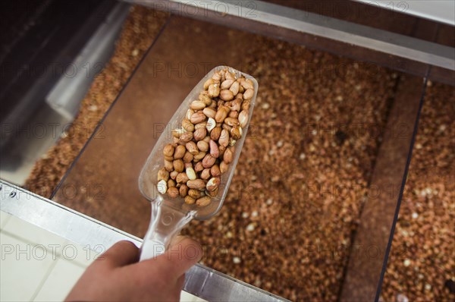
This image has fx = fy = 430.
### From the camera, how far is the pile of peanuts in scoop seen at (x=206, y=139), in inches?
approx. 16.1 inches

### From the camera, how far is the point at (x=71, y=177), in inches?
approx. 20.4 inches

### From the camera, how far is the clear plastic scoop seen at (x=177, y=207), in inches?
approx. 15.9 inches

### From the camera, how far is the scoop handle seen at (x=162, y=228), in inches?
approx. 14.9 inches

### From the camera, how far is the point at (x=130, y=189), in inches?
approx. 21.4 inches

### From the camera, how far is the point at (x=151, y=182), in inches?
approx. 16.3 inches

